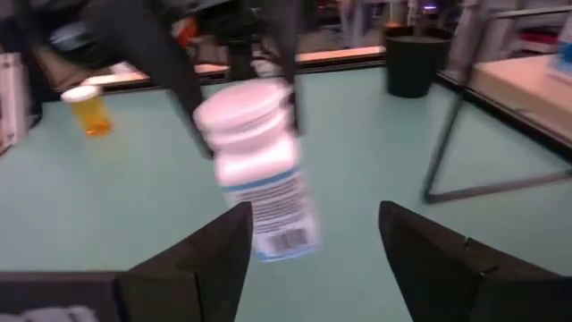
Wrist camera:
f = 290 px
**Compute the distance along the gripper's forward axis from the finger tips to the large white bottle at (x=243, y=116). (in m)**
about 0.015 m

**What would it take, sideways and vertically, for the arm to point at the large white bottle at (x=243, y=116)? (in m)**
left 0.028 m, up 0.033 m

